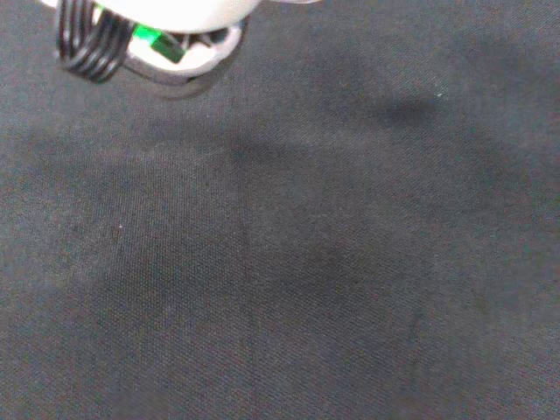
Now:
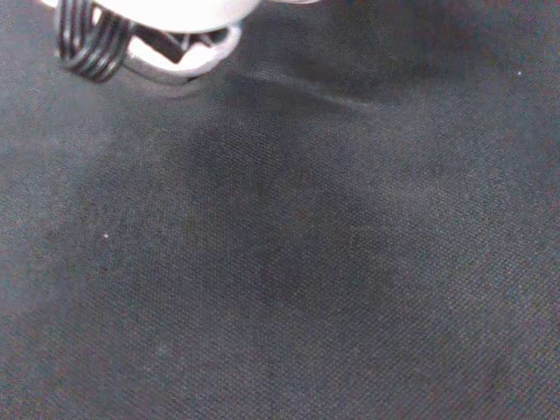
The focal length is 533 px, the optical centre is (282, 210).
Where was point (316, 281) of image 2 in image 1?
[283, 256]
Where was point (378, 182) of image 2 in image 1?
[331, 180]
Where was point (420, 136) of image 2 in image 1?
[363, 144]
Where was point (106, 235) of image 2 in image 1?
[120, 226]
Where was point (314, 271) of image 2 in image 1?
[282, 249]
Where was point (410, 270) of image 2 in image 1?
[354, 246]
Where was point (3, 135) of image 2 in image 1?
[34, 150]
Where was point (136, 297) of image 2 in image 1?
[146, 272]
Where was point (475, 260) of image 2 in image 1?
[402, 236]
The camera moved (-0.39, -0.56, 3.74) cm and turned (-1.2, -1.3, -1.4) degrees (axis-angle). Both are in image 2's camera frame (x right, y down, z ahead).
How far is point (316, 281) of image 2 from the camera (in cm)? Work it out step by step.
In image 1: (283, 256)
Lens distortion: small
Corrected for the turn = (283, 256) rotated by (1.2, 1.3, 1.4) degrees = (294, 245)
Disparity in y = 245 - 281 = -36 px
Pixels from centre = 245 - 210 = 35 px
Depth = (focal length × move down - pixels from centre × move ahead) / disparity = (533 × (-0.56) - 35 × 3.74) / (-36) = (-298.48 - 130.9) / (-36) = -429.38 / (-36) = 11.9 cm
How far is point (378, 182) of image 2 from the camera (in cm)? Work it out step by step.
In image 1: (331, 180)
Lens distortion: small
Corrected for the turn = (331, 180) rotated by (1.2, 1.3, 1.4) degrees = (344, 170)
Disparity in x = 344 - 378 = -34 px
Pixels from centre = 344 - 282 = 62 px
Depth = (focal length × move right - pixels from centre × move ahead) / disparity = (533 × (-0.39) - 62 × 3.74) / (-34) = (-207.87 - 231.88) / (-34) = -439.75 / (-34) = 12.9 cm
